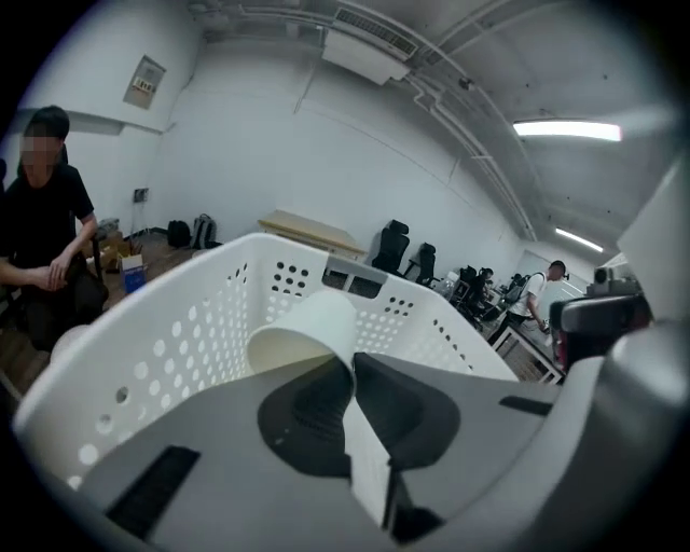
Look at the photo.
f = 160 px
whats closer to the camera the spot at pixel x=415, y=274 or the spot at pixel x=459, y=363 The spot at pixel x=459, y=363
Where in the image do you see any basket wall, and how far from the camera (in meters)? x=204, y=325, 0.1 m
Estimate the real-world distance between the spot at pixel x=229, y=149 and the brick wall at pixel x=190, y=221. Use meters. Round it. Not found
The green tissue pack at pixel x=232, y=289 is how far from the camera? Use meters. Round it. Not in this picture
